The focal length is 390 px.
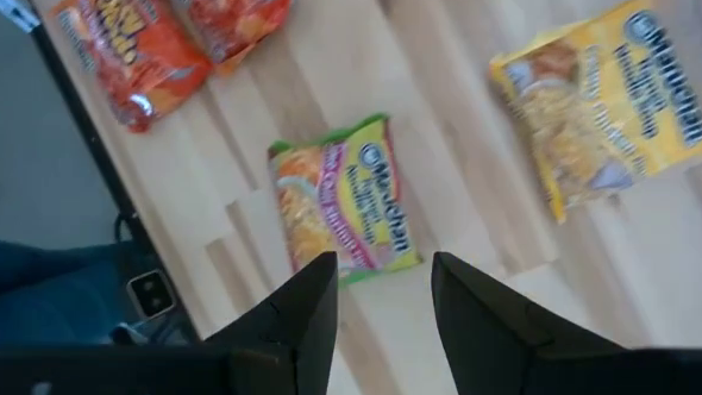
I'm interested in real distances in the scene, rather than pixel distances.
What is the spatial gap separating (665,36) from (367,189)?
234 millimetres

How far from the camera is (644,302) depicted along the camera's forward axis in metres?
0.31

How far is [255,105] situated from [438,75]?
174 millimetres

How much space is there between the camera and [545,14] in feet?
1.01

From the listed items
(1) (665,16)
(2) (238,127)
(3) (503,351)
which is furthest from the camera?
(2) (238,127)

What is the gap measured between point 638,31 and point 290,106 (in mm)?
275

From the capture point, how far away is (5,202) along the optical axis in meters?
1.32

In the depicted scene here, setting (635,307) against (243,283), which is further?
(243,283)

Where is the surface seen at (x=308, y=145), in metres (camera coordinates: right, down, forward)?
(-0.036, -0.045, 0.333)

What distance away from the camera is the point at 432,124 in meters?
0.34

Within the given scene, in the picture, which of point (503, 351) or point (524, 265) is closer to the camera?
point (503, 351)

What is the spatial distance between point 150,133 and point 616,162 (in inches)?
16.68

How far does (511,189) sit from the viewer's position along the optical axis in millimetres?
328

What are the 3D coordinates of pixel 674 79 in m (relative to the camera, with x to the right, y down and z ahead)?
(0.222, -0.081, 0.261)

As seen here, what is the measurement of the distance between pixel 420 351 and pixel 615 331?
168 millimetres

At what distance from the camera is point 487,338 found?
0.231 feet

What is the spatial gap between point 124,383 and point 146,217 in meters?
0.43

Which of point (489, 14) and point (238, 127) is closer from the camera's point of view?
point (489, 14)

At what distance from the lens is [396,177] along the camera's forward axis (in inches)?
12.59

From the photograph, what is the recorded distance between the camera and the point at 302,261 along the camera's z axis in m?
0.34

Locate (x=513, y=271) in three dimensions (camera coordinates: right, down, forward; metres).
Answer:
(0.143, 0.066, 0.335)

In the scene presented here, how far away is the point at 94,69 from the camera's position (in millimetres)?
361

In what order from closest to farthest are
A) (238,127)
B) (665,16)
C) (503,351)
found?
(503,351) < (665,16) < (238,127)
